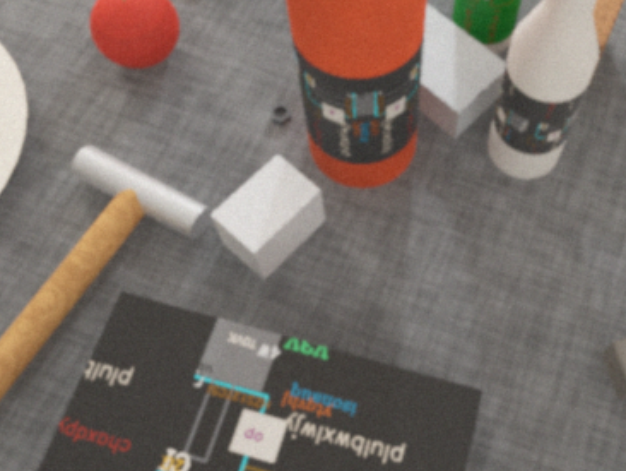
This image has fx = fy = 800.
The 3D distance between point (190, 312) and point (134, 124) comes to 20 centimetres.
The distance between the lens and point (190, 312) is 55 centimetres.
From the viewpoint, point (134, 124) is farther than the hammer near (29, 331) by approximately 9 centimetres.
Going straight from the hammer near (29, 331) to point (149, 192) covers 12 centimetres.
